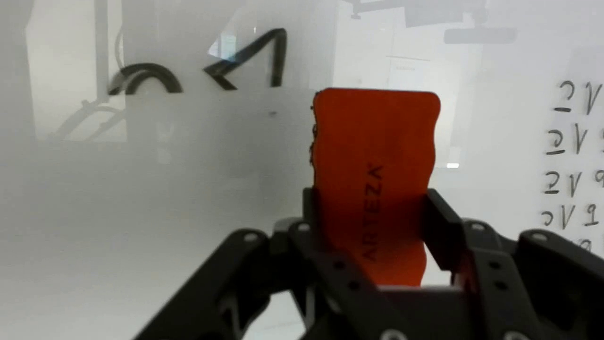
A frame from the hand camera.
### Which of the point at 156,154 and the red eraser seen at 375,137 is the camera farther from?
the point at 156,154

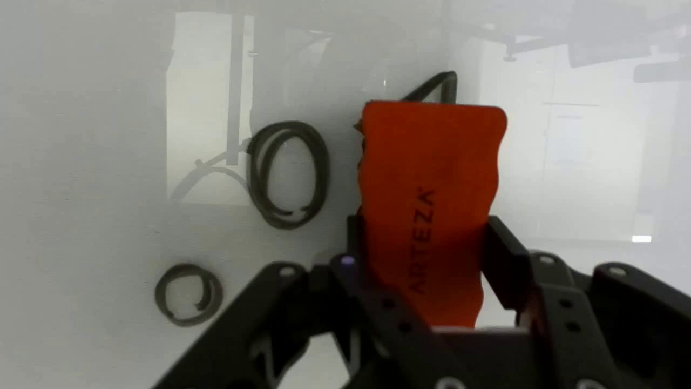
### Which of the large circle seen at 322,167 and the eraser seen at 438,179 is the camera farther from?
the large circle

